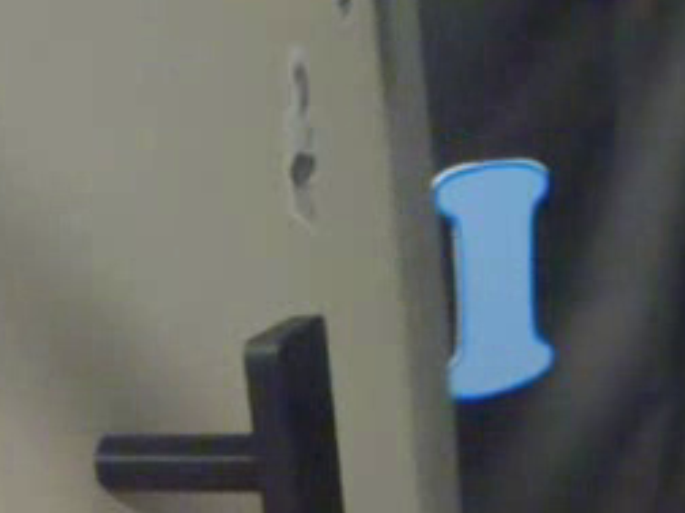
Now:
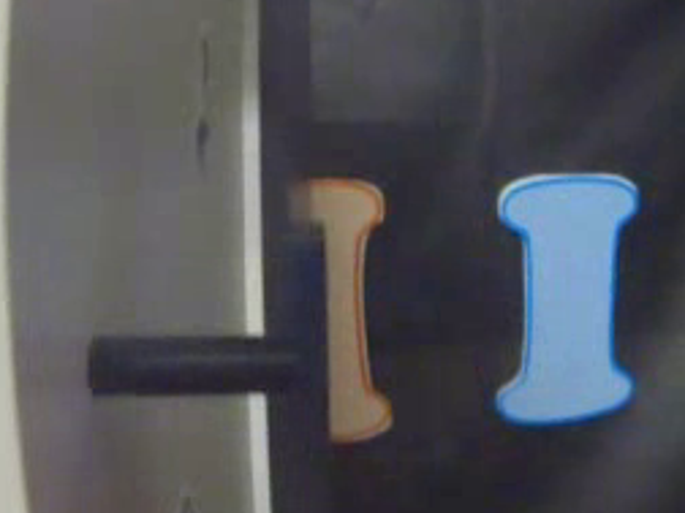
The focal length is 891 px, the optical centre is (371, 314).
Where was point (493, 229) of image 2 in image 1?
[427, 216]
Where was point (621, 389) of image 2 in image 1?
[544, 357]
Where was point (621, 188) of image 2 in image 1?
[534, 172]
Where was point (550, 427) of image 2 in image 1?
[487, 398]
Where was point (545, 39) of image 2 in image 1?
[455, 34]
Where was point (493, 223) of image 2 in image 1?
[427, 211]
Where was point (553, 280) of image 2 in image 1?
[480, 261]
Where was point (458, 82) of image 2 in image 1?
hidden
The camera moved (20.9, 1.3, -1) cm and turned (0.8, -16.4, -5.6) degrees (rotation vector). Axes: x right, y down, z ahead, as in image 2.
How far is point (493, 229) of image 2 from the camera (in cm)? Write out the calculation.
Match in image 1: (427, 216)
Lens distortion: too large to triangulate
Depth by eye ≈ 91.5 cm
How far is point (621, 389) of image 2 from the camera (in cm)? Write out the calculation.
Match in image 1: (544, 357)
Lens distortion: too large to triangulate
Depth by eye ≈ 95.5 cm
